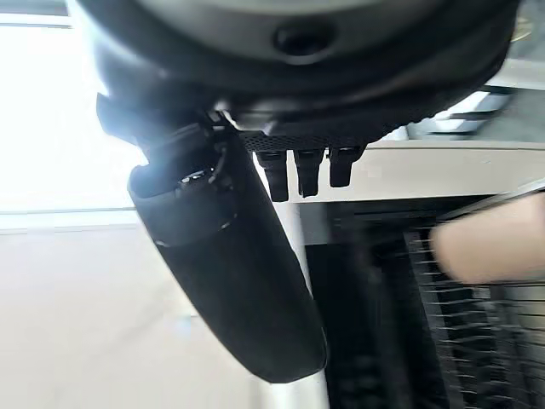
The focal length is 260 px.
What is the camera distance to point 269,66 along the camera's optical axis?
0.044 metres

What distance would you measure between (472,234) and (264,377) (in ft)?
1.071

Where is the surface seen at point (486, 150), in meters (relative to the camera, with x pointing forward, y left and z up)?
(0.525, -0.440, 0.130)

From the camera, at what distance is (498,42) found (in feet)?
0.142

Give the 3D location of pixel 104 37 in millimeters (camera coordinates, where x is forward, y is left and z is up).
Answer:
(39, 25, 27)

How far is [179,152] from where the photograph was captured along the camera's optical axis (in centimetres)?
5.4

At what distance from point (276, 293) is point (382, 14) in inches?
2.36

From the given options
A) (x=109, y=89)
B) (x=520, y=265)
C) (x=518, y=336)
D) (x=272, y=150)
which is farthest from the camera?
(x=518, y=336)

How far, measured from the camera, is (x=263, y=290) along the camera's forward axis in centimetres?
6.5

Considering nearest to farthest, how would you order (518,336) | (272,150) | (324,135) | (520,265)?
(324,135)
(272,150)
(520,265)
(518,336)

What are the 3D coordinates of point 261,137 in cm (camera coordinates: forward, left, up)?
(8.9, 0.3, 2.6)

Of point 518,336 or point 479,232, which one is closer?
point 479,232

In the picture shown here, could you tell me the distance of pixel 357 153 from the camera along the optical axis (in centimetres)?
14.1

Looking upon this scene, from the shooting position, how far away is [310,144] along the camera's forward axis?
0.292 ft

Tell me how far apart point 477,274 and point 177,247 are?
0.378 m

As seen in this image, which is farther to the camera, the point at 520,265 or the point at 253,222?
the point at 520,265

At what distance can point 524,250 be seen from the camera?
0.264m

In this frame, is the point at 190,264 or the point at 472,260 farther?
the point at 472,260

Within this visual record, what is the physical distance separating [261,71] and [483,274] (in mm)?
380

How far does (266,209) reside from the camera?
6.5cm

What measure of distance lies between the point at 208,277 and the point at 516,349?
0.581 meters

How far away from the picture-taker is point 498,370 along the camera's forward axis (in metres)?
0.406

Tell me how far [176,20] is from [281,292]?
0.060 meters
